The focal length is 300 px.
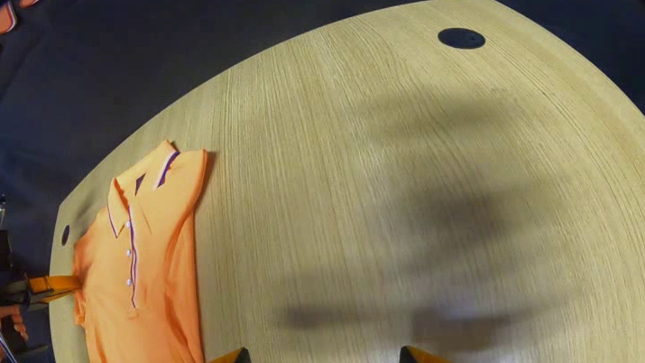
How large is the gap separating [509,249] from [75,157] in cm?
74.7

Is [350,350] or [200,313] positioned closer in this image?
[350,350]

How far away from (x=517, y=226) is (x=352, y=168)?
14.1 centimetres

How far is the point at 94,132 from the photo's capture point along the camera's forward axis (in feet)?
1.433

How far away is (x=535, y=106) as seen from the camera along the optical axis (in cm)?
20.5

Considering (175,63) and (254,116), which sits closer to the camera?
(254,116)

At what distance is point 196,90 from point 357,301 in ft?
1.452

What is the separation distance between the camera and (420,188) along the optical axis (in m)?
0.211

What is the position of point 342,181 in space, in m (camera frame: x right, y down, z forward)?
(0.016, 0.000, 0.240)

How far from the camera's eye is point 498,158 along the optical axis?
19.8 cm

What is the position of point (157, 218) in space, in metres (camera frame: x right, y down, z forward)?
(-0.199, 0.042, 0.307)

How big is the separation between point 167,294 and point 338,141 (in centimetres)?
24.3

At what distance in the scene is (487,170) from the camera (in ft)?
0.646

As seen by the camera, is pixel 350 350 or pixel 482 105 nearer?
pixel 350 350

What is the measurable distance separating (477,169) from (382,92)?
0.129m

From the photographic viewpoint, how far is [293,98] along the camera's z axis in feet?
1.053

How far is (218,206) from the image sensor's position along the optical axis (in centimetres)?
28.3

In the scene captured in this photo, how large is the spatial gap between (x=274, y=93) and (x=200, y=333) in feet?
1.025

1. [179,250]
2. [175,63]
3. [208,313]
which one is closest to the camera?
[208,313]

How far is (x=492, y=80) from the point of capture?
0.235 metres

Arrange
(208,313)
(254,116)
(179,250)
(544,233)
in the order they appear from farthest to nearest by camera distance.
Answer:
1. (254,116)
2. (179,250)
3. (208,313)
4. (544,233)

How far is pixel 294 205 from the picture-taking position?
0.809 ft

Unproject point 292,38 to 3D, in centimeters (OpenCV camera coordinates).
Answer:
(-4.4, -25.8, 40.3)
